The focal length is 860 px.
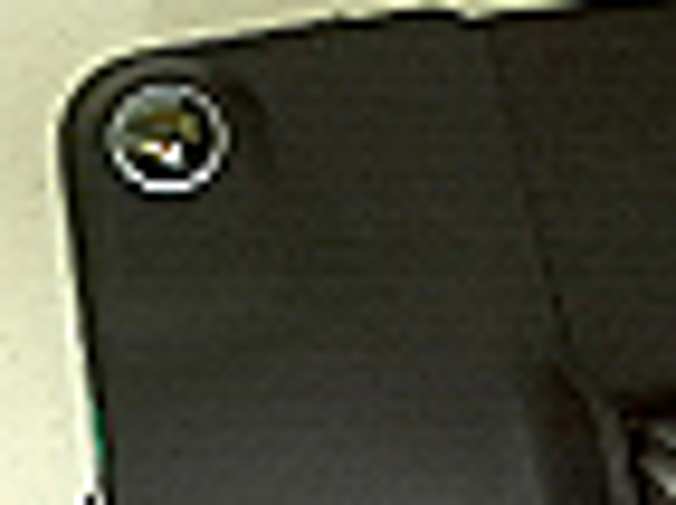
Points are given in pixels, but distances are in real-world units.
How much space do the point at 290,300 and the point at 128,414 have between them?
0.09 m

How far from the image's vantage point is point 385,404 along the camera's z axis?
16.48 inches

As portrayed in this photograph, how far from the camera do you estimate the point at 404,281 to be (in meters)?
0.43

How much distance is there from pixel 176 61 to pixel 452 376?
8.19 inches

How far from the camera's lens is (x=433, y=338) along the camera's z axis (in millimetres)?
424

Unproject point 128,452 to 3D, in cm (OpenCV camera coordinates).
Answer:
(-9.3, 9.1, 42.3)

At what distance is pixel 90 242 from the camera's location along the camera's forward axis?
0.44 m

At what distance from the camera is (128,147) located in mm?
435

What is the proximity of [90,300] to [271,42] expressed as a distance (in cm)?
15.5

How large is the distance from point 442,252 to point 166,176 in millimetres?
139

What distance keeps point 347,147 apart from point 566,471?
0.19 meters

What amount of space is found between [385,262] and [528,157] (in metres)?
0.11

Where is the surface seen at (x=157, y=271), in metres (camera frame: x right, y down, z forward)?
(-0.084, 0.008, 0.435)

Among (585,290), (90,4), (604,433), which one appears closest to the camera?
(604,433)

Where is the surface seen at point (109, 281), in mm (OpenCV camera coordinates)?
(-105, 13, 434)

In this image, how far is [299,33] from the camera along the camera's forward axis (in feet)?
1.51

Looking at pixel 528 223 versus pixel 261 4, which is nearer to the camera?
pixel 528 223

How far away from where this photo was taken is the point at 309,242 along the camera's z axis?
1.436 feet

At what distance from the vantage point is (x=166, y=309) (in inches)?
17.03

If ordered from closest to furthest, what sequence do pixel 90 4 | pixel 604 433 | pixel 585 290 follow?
pixel 604 433
pixel 585 290
pixel 90 4

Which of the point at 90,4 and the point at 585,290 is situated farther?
the point at 90,4

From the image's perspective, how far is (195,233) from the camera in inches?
17.25
